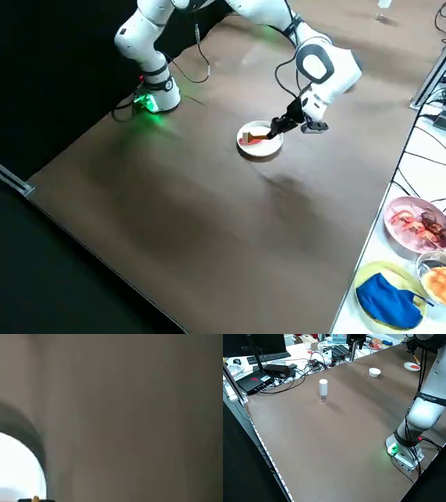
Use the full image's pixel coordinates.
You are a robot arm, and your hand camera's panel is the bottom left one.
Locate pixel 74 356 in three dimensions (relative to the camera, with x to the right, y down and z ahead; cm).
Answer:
(-3.2, -5.2, 27.6)

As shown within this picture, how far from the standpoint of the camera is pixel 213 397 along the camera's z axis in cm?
47.4

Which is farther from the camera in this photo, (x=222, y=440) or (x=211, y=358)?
(x=222, y=440)

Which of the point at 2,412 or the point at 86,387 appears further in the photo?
the point at 86,387

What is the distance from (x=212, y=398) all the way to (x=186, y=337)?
0.416 feet

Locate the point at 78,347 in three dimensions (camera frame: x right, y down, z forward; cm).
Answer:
(-2.8, -6.0, 27.6)

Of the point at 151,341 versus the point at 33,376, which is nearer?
the point at 33,376

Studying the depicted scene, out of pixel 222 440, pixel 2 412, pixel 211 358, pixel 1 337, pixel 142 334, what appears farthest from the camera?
pixel 222 440

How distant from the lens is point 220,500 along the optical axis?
2.155 feet

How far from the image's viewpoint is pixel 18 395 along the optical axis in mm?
252

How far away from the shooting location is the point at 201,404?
460 mm

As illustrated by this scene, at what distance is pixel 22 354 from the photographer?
0.24 metres

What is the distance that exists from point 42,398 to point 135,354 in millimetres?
110

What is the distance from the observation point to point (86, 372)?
29.4 cm

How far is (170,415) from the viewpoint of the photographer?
420 millimetres

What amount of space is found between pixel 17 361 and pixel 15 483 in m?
0.11

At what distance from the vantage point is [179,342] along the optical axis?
1.218 ft

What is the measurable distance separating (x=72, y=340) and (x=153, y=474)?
0.24 m

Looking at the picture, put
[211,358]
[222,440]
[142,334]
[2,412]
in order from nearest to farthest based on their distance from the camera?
[2,412] < [142,334] < [211,358] < [222,440]

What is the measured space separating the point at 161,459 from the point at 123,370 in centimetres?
16.3

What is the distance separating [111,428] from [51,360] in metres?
0.12

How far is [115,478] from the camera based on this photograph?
391 mm

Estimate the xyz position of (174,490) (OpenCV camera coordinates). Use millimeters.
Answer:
(90, 105, 508)
